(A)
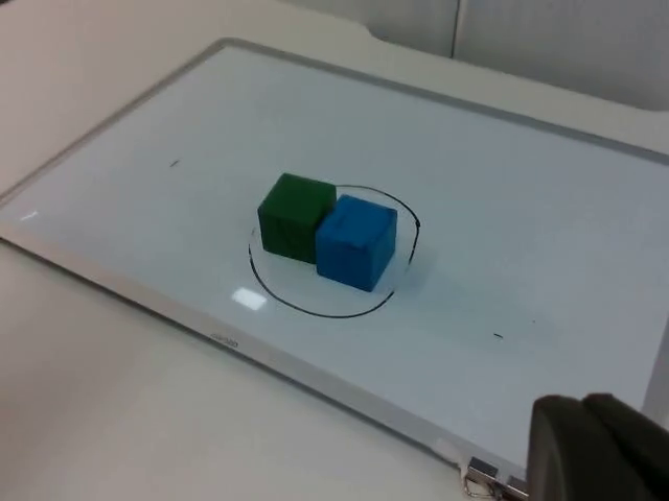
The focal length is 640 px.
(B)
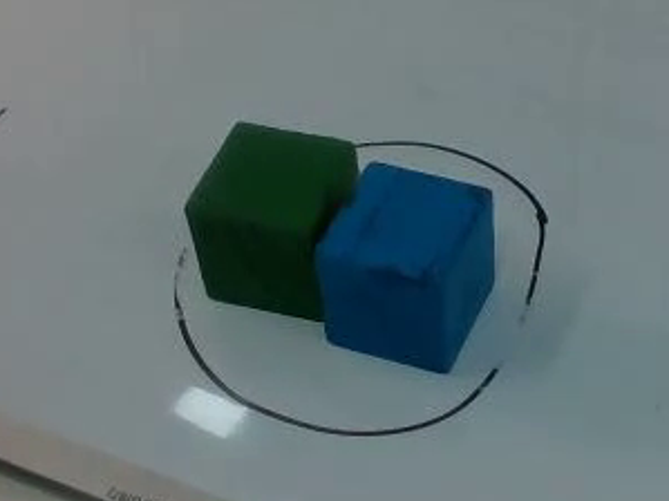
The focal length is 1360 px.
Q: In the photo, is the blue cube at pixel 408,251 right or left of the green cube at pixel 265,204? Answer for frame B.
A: right
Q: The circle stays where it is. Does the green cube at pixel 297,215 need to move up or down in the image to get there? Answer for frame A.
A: down
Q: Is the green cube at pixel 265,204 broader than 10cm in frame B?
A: no
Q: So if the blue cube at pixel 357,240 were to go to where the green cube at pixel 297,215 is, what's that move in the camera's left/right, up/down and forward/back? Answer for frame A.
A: left by 4.5cm, then up by 2.0cm, then forward by 2.1cm
